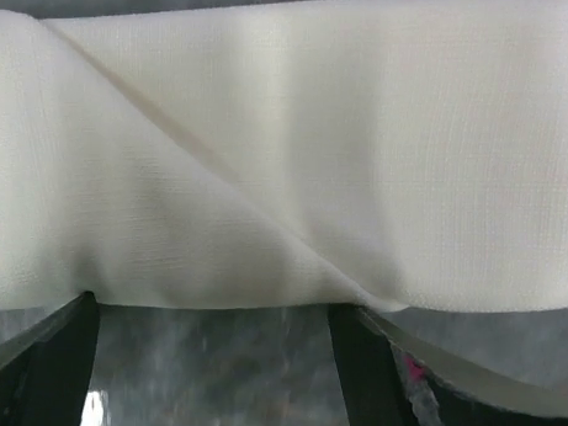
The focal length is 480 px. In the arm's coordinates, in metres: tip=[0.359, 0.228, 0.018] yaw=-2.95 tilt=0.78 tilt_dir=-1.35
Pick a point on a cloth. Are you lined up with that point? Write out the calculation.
Cloth: at (382, 153)
Where the gripper would land, going straight down: (213, 308)
Error right in the picture ≈ 0.049 m
Error up in the picture ≈ 0.046 m
Picture right, in the arm's axes = (cos(yaw), sin(yaw)) = (cos(-2.95), sin(-2.95)) = (-0.982, -0.190)
Picture up, in the arm's axes = (-sin(yaw), cos(yaw)) = (0.190, -0.982)
Move = error right × picture right + error up × picture up = 0.049 × (-0.982, -0.190) + 0.046 × (0.190, -0.982) = (-0.039, -0.054) m
Target = tip + move = (0.359, 0.228) + (-0.039, -0.054) = (0.320, 0.174) m
Length of the move = √((-0.039)² + (-0.054)²) = 0.067 m
Lined up (within 0.02 m)? 0.067 ≥ 0.02, so no
